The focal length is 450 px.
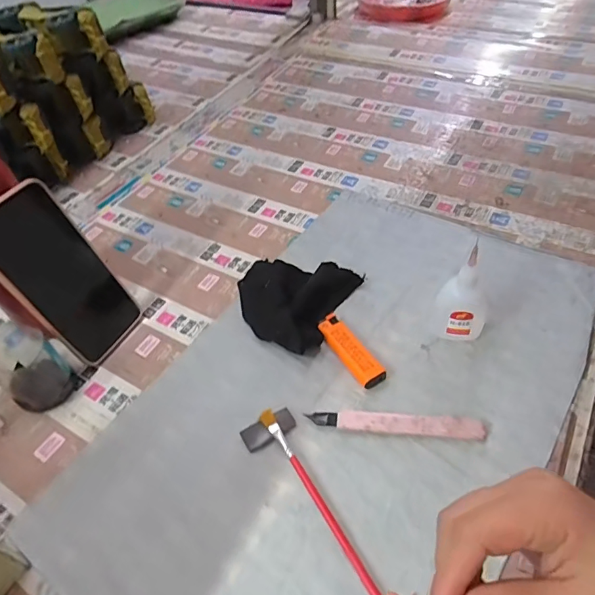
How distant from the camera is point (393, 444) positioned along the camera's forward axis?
35.1 centimetres

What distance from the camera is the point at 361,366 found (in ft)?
1.271

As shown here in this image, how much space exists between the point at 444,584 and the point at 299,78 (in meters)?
0.785

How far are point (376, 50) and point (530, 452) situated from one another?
29.13 inches

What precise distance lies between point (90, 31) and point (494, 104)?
56.9cm

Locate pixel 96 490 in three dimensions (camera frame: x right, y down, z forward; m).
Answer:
(-0.155, 0.149, 0.347)

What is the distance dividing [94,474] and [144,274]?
0.227 metres

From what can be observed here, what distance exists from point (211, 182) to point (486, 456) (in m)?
0.470

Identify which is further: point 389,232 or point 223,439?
point 389,232

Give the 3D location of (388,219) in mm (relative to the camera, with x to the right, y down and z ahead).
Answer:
(107, -91, 529)

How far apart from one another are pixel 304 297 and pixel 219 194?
24.6 cm

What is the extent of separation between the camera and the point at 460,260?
47.6cm

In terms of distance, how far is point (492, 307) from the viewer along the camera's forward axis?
419 millimetres

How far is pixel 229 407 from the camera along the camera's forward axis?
384mm

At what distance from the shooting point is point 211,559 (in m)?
0.309

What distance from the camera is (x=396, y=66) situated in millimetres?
777

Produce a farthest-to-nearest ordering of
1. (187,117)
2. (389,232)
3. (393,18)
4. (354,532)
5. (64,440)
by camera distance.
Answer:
1. (393,18)
2. (187,117)
3. (389,232)
4. (64,440)
5. (354,532)

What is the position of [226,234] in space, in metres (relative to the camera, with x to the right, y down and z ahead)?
(-0.085, -0.075, 0.542)

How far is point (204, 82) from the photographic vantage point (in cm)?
81.1

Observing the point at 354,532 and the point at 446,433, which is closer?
the point at 354,532

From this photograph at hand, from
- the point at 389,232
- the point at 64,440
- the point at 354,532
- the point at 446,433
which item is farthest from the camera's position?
the point at 389,232

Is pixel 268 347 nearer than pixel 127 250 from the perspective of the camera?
Yes

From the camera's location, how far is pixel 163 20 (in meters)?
0.996
